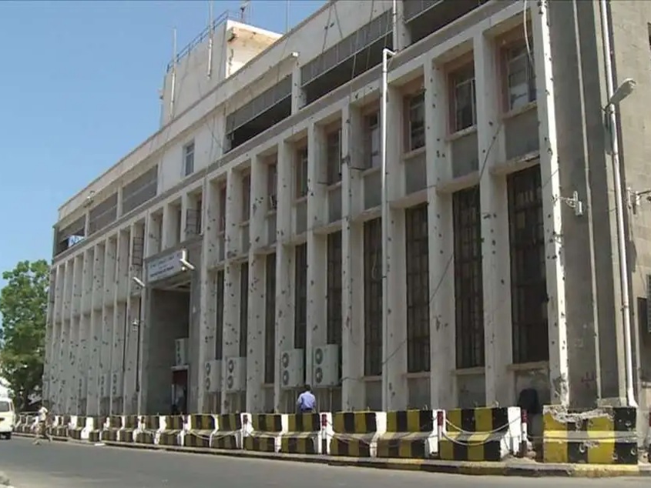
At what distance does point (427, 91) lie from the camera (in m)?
19.0

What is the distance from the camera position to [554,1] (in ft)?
54.1

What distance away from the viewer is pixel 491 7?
17.6m

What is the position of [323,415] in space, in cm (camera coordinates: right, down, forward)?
(-5, 390, 1883)

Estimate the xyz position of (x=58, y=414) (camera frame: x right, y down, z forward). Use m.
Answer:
(-13.98, 8.96, 43.98)

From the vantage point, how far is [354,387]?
20.6 m

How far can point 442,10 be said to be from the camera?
66.2 ft

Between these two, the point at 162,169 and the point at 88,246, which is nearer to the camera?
the point at 162,169

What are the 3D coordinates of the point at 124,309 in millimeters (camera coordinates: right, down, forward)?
(-8866, 2908, 36860)

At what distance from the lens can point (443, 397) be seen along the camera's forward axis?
58.1 feet

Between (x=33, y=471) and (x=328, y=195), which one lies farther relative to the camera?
(x=328, y=195)

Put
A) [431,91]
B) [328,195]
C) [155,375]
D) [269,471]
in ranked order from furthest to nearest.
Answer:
[155,375] > [328,195] > [431,91] > [269,471]

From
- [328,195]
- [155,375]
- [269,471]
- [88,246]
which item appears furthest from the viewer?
[88,246]

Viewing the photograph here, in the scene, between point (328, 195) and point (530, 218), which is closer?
point (530, 218)

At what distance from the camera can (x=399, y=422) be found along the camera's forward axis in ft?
55.2

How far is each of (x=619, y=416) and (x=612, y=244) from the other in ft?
10.4

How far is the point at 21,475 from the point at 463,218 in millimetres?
10228

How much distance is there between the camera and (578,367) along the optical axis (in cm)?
1487

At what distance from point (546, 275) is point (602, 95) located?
3.57 meters

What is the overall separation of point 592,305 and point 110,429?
75.9 ft

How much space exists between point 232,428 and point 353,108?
31.4ft

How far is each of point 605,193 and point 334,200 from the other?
935cm

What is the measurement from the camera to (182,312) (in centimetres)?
3518
